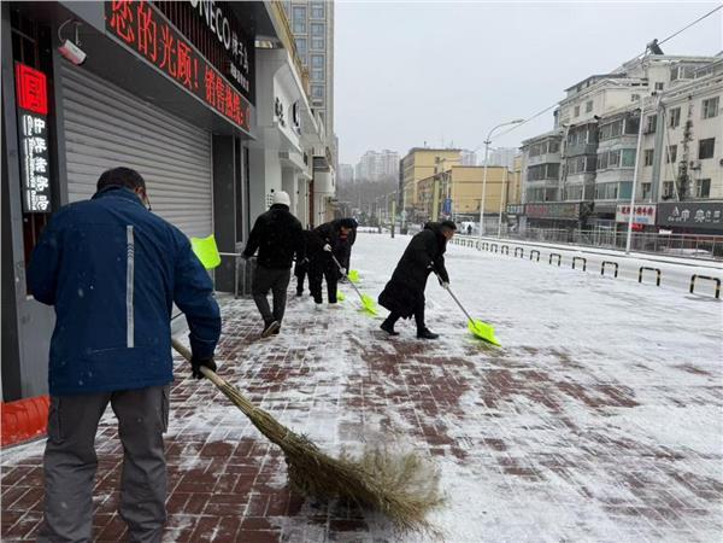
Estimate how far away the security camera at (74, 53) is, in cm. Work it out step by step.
Endpoints: (61, 44), (84, 62)
Physical size ~ 21.6 cm
Apparent size = sqrt((84 - 61)**2 + (62 - 44)**2) = 29 px
Focal length ~ 530 px
Distance from the camera = focal length * physical size / apparent size = 530 * 21.6 / 29 = 394.8 cm
